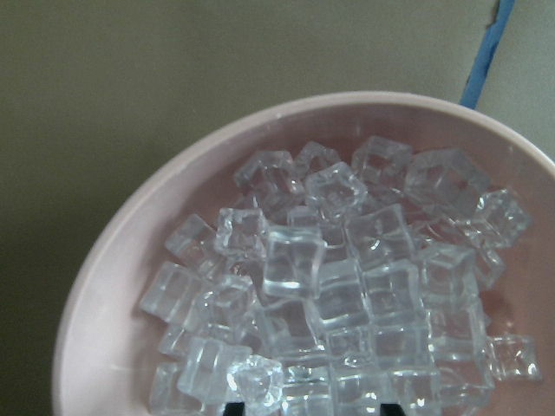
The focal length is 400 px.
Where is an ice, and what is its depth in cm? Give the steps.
Position in the image: (336, 192)
Endpoints: (309, 205), (358, 179)
Size in pixels = √((358 - 309)² + (205 - 179)²) = 55 px
Real size ≈ 2.3 cm
Distance from the camera = focal length × real size / size in pixels = 400 × 2.3 / 55 = 16.7 cm
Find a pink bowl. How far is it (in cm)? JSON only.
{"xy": [107, 357], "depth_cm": 15.4}
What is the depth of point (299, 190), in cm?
16.9
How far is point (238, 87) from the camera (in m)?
0.210
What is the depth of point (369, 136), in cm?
16.7
